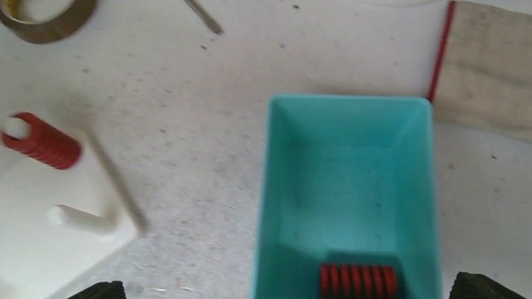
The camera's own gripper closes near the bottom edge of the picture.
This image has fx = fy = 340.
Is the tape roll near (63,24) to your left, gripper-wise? yes
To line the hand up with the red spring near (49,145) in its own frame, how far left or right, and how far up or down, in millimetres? 181 millimetres left, then 23 millimetres down
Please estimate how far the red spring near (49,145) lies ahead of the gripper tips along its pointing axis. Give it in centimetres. about 17.0 centimetres
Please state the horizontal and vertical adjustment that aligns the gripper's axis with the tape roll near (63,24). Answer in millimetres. 222 millimetres left, then 57 millimetres up
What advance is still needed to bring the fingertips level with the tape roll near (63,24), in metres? about 0.296 metres
